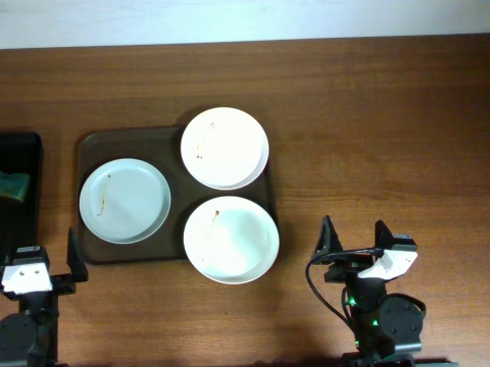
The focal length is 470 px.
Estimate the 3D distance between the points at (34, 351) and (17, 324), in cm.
4.1
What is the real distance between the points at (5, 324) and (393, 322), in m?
0.499
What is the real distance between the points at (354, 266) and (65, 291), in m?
0.445
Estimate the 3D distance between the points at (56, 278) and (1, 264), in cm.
9.1
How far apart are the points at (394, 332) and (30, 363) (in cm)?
46.4
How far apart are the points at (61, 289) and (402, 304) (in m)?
0.490
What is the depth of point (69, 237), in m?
0.748
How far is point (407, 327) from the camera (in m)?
0.596
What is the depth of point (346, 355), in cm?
72.3
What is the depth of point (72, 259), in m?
0.711
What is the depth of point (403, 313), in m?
0.604
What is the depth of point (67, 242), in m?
0.739
